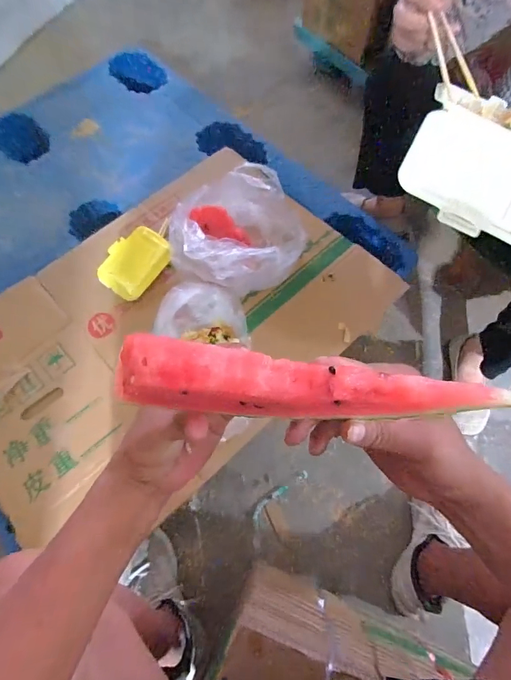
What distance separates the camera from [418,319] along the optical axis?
954mm

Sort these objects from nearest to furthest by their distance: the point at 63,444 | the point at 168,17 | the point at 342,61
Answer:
the point at 63,444, the point at 342,61, the point at 168,17

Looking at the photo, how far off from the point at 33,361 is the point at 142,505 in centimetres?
59.9

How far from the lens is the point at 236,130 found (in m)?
1.051

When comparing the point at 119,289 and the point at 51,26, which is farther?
the point at 51,26

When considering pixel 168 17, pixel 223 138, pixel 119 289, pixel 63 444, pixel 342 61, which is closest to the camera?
pixel 63 444

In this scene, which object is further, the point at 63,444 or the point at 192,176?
the point at 192,176

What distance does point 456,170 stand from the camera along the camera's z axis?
0.409 m

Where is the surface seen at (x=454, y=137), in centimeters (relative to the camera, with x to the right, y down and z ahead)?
(21.4, -21.9, 41.0)

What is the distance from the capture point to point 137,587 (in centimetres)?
68.0

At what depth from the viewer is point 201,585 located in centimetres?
75.2

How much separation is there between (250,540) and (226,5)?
1.908 metres

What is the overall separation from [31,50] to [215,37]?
78.3cm

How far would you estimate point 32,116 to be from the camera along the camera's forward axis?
3.659 ft

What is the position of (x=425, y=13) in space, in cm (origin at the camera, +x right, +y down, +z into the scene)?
(20.5, -39.6, 46.0)

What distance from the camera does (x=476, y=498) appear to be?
0.267 metres

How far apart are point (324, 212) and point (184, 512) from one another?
0.761 meters

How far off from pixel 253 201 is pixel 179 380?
0.766 metres

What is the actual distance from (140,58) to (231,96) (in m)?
0.595

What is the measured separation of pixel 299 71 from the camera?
4.281ft

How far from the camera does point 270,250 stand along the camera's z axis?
0.701m

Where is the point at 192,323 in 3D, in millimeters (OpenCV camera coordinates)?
(-130, -34, 778)

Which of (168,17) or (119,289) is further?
(168,17)
